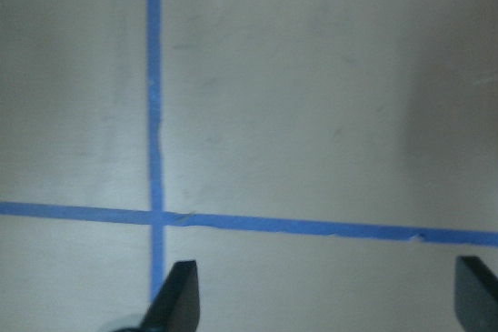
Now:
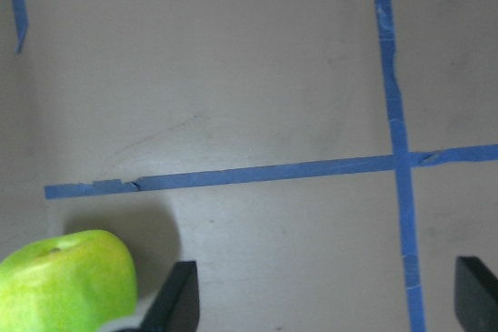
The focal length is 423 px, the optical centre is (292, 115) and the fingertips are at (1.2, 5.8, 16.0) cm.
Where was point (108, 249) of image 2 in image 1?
out of view
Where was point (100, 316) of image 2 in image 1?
out of view
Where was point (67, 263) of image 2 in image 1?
out of view
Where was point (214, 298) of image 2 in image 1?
out of view
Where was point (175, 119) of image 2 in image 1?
out of view
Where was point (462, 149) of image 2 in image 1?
[209, 216]
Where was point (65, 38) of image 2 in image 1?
out of view
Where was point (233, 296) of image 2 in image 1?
out of view
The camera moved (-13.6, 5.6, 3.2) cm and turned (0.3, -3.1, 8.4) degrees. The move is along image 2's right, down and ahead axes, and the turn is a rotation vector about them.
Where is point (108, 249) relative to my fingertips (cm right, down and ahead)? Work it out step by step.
Same point in image 1: out of view, so can't triangulate
Estimated depth: about 26.4 cm
Right of the camera = (x - centre x) * depth / focal length = (108 - 292) * 26.4 / 423 = -11.5 cm
Down from the camera = (y - centre y) * depth / focal length = (249 - 115) * 26.4 / 423 = 8.4 cm
From the fingertips = (right, down, depth) - fingertips = (-11.5, 8.4, 26.4) - (1.2, 5.8, 16.0) = (-12.7, 2.6, 10.4) cm
Would the fingertips close on that exact spot? no
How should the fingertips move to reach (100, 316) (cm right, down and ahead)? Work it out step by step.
Same point in image 1: out of view, so can't triangulate
Estimated depth: about 24.0 cm
Right of the camera = (x - centre x) * depth / focal length = (100 - 292) * 24.0 / 423 = -10.9 cm
Down from the camera = (y - centre y) * depth / focal length = (316 - 115) * 24.0 / 423 = 11.4 cm
From the fingertips = (right, down, depth) - fingertips = (-10.9, 11.4, 24.0) - (1.2, 5.8, 16.0) = (-12.1, 5.6, 8.0) cm
Would the fingertips close on that exact spot? no
